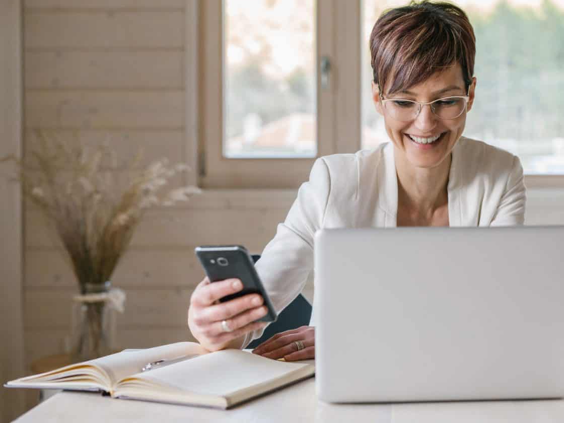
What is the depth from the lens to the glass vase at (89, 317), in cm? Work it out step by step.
Edge pixels: (93, 283), (90, 359)
Actual span parallel to the image plane ≈ 24.2 cm
Apparent span = √((93 − 90)² + (359 − 283)²) = 76 px
Focal length ≈ 810 px
Depth = focal length × actual span ÷ apparent span = 810 × 24.2 ÷ 76 = 257.9 cm
